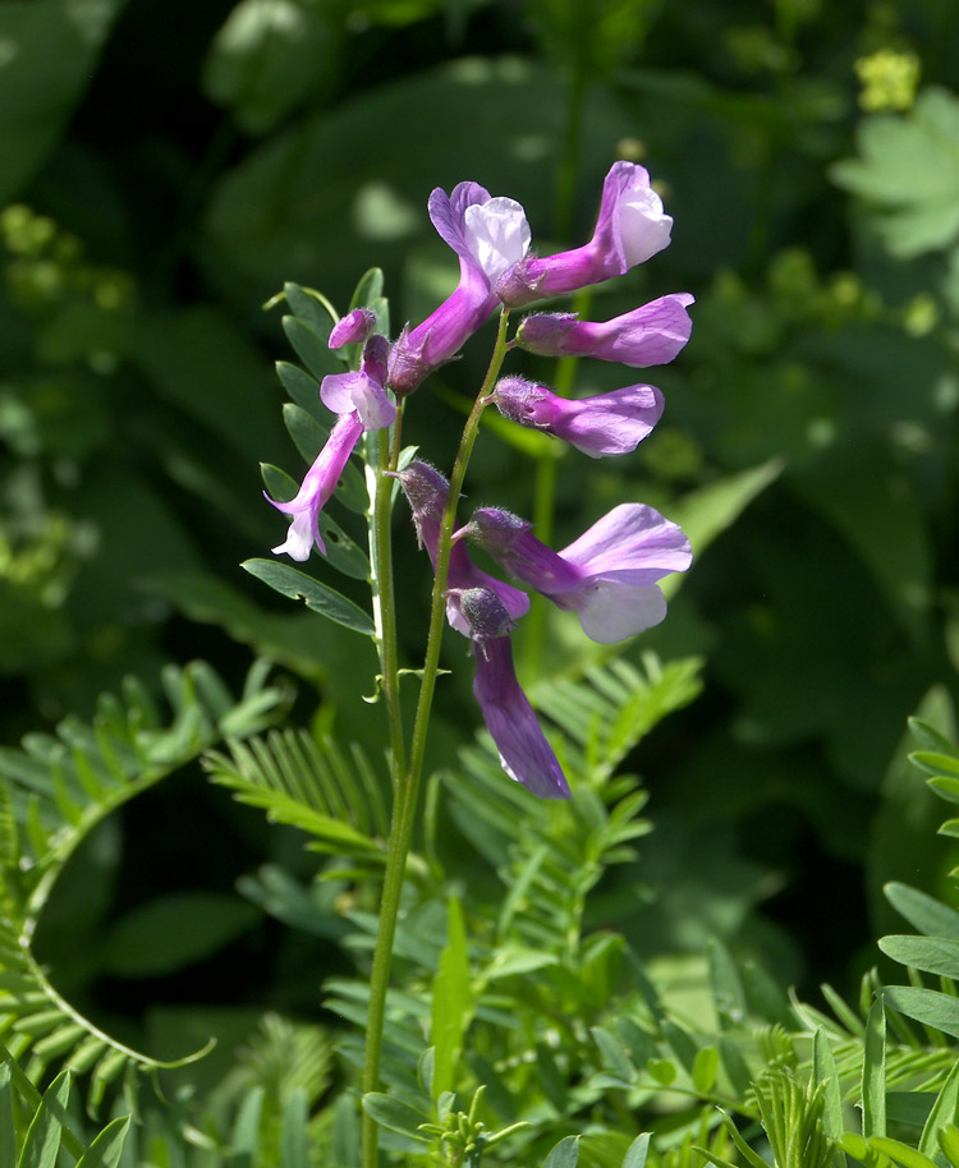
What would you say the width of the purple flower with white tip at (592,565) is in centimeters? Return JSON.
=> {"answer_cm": 1.3}
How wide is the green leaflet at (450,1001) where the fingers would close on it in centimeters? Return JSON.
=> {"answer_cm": 0.4}
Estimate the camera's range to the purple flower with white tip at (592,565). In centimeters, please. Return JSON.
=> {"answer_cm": 19.3}
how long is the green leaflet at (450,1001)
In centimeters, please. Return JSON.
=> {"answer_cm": 2.2}
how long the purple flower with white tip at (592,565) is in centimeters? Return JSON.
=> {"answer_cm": 2.3}
